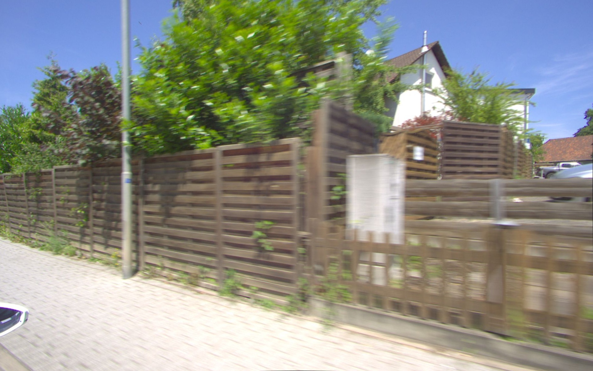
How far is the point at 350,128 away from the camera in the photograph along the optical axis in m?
3.88

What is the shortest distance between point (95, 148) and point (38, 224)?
4506 mm

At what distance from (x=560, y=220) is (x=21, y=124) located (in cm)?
1737

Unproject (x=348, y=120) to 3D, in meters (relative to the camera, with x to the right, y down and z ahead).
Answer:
(0.65, -0.85, 3.82)

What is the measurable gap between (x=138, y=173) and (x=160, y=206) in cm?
81

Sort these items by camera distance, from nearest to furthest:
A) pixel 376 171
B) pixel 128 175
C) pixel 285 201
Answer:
1. pixel 376 171
2. pixel 285 201
3. pixel 128 175

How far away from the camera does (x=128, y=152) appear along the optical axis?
184 inches

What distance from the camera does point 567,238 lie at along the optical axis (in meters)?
3.56

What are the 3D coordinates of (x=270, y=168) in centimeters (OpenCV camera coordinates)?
(-30, -24, 346)

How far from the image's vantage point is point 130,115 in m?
4.68

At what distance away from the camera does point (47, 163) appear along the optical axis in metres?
7.46

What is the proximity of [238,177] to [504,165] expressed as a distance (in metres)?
7.22

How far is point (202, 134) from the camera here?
14.5 ft

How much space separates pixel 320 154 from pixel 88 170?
4744 millimetres

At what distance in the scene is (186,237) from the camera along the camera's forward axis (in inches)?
169

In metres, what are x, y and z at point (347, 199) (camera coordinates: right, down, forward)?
(0.64, 0.10, 3.87)

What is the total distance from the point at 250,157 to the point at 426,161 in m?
4.18

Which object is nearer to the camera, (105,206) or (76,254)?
(105,206)

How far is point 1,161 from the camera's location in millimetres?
12518

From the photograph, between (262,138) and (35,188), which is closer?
(262,138)

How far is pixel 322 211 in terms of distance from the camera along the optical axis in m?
3.35

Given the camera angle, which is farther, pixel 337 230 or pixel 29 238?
pixel 29 238

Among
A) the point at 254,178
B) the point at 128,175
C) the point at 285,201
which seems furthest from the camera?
the point at 128,175
